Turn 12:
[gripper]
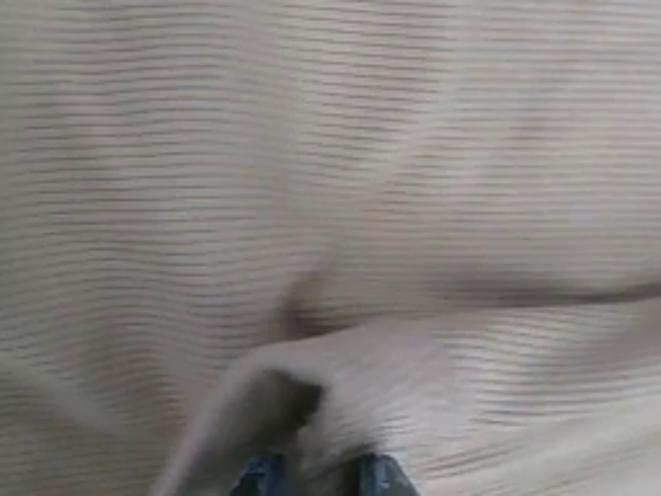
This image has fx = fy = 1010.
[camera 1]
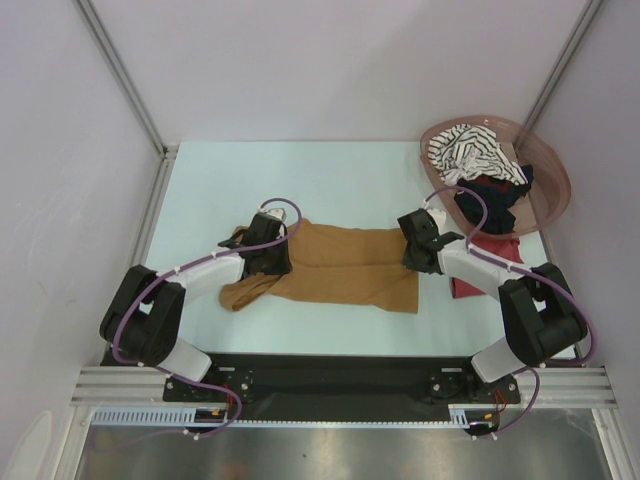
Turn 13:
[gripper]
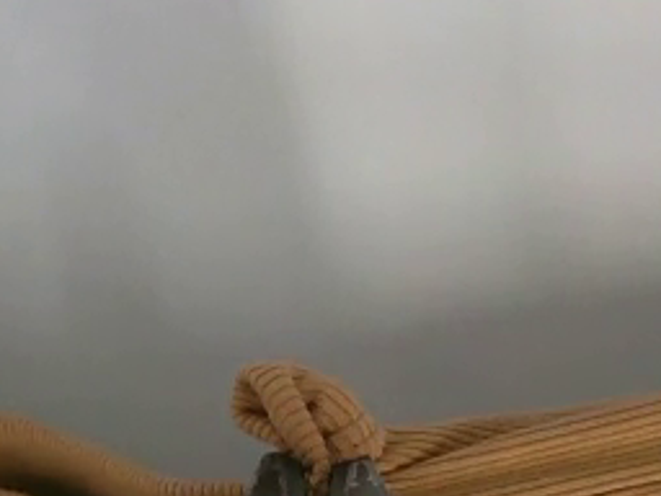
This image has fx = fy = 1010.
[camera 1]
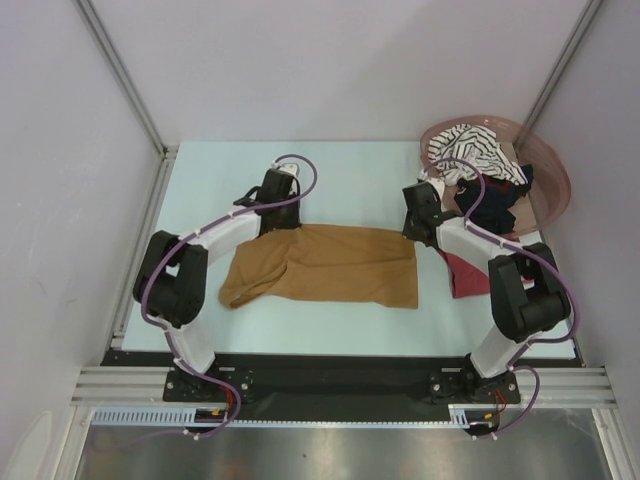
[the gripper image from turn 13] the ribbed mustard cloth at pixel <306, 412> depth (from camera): 138mm.
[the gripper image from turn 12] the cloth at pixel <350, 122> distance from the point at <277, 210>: 18mm.
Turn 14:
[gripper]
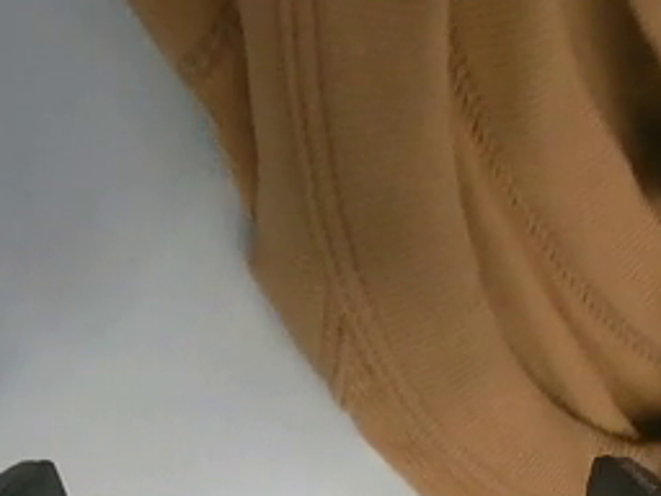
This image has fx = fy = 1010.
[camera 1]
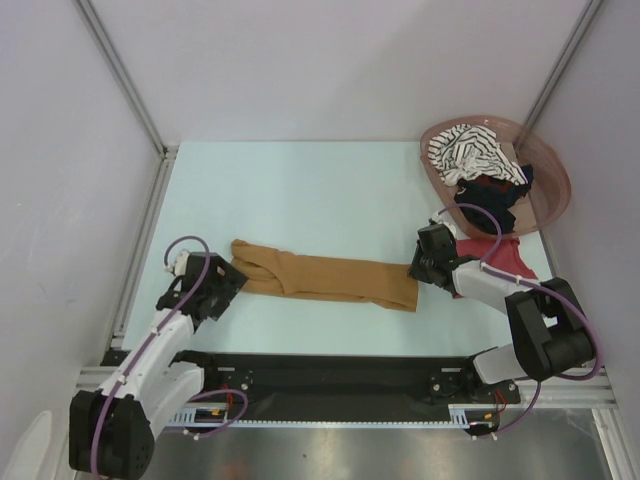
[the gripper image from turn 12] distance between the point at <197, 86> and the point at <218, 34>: 8mm.
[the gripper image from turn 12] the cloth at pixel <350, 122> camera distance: 162mm.
